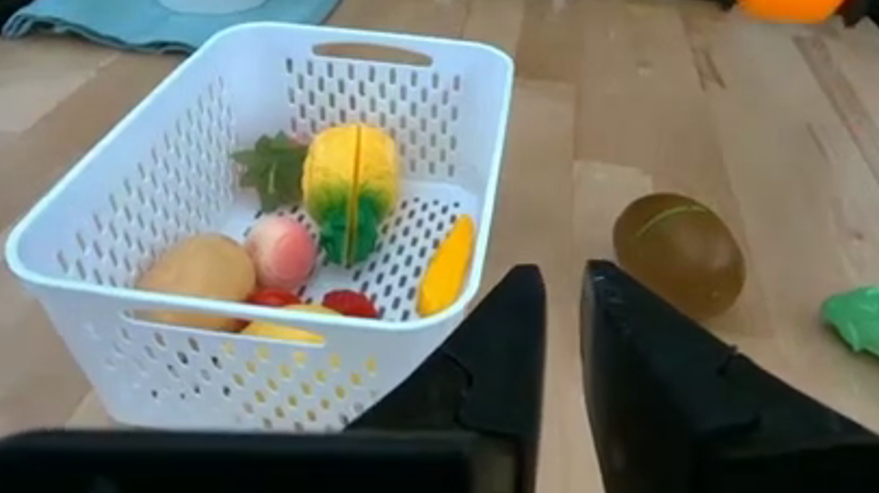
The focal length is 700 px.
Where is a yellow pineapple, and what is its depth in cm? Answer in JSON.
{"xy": [353, 156], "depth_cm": 33.6}
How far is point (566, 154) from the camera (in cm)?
43.0
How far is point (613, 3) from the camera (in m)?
0.640
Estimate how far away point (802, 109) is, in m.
0.499
